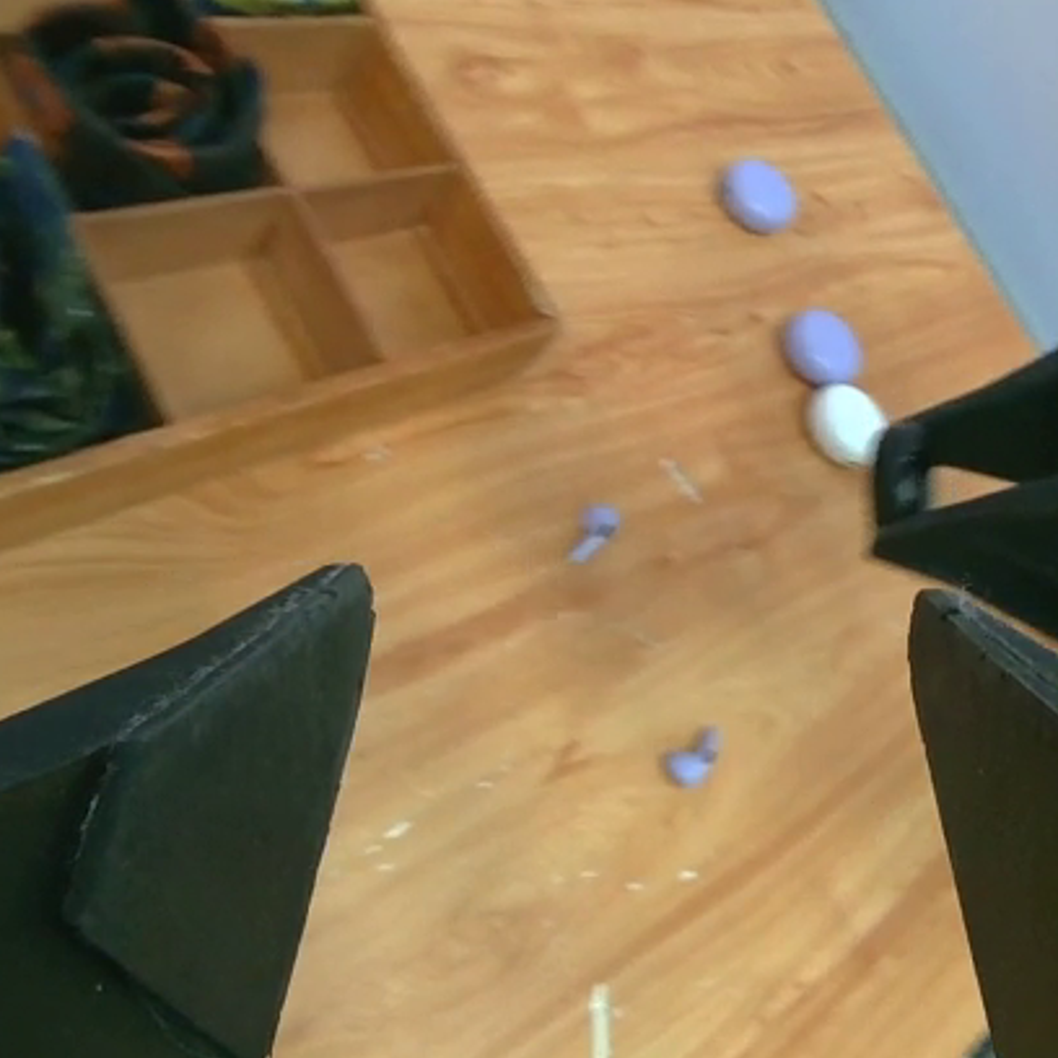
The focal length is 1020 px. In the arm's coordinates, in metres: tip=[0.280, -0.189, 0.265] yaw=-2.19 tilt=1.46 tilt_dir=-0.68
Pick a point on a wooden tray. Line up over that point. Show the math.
Wooden tray: at (299, 312)
Spot straight below the gripper: (256, 874)
Offset right in the picture ≈ -0.034 m (as if seen from straight overhead; perspective puts the point's pixel right of the landing spot)
Offset up in the picture ≈ 0.219 m
Picture right, in the arm's axes = (cos(yaw), sin(yaw)) = (cos(-2.19), sin(-2.19)) = (-0.580, -0.814)
Picture up, in the arm's axes = (-sin(yaw), cos(yaw)) = (0.814, -0.580)
Move = offset right × picture right + offset up × picture up = -0.034 × (-0.580, -0.814) + 0.219 × (0.814, -0.580) = (0.198, -0.099) m
Goal = tip + move = (0.280, -0.189) + (0.198, -0.099) = (0.478, -0.288) m
Distance to move = √(0.198² + (-0.099)²) = 0.221 m
Lined up before the move (within 0.02 m)? 0.221 ≥ 0.02, so no
